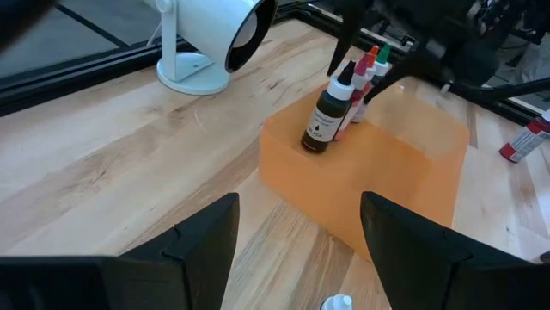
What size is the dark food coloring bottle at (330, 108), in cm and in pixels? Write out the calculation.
Actual size ≈ 12.1 cm
Edge pixels: (310, 151), (353, 62)
Size in pixels = √((353 - 310)² + (151 - 62)²) = 99 px
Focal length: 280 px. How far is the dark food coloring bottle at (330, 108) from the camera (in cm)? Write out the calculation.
Distance from the camera = focal length × actual size / size in pixels = 280 × 12.1 / 99 = 34.2 cm
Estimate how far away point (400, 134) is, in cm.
45.3
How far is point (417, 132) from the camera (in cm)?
43.6
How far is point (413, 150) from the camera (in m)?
0.442
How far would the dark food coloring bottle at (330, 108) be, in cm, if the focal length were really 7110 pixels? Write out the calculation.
Distance from the camera = focal length × actual size / size in pixels = 7110 × 12.1 / 99 = 869.0 cm
